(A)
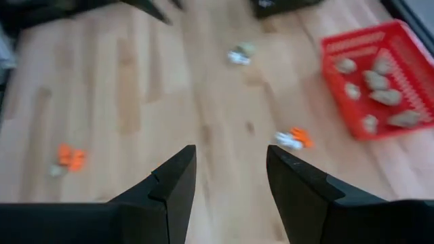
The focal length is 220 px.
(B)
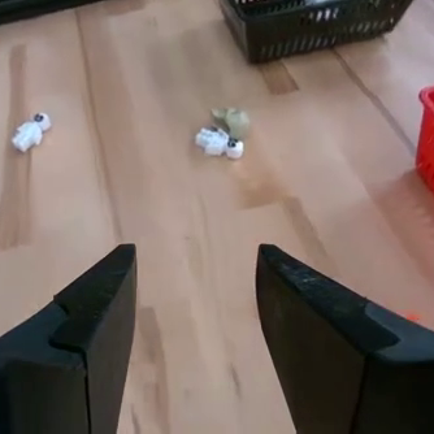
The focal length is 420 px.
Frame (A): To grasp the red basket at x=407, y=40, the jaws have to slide right.
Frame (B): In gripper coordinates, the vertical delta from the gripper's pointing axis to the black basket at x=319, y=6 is 0.081 m up.
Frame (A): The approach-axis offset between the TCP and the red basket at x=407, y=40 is 0.213 m.
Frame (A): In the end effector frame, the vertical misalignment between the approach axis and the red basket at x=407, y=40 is 0.053 m up.
